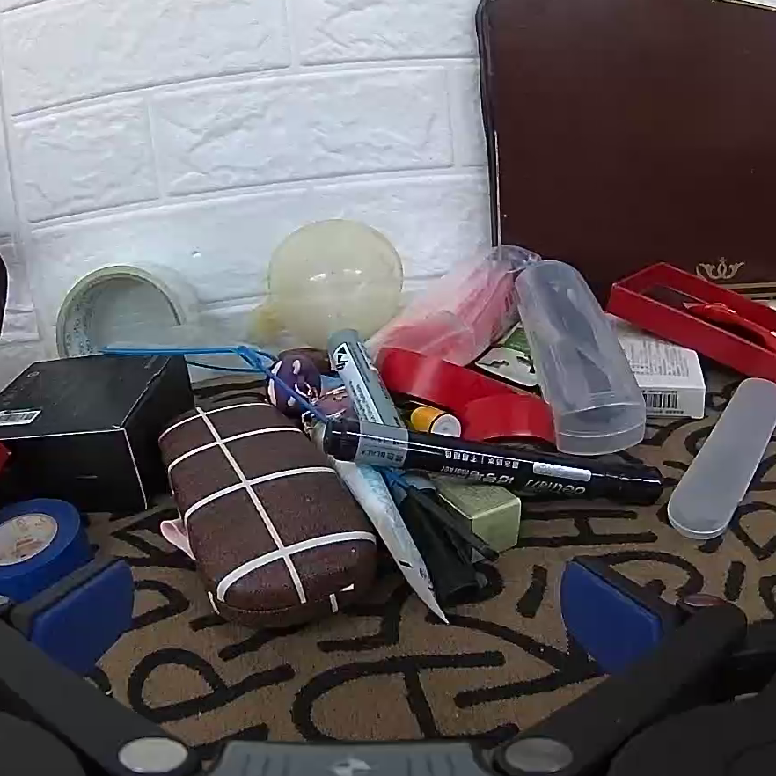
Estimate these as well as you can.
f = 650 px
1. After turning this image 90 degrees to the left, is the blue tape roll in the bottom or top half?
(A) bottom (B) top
(A) bottom
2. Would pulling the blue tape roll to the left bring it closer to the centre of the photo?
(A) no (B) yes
(A) no
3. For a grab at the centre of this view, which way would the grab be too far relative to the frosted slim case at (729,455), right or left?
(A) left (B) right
(A) left
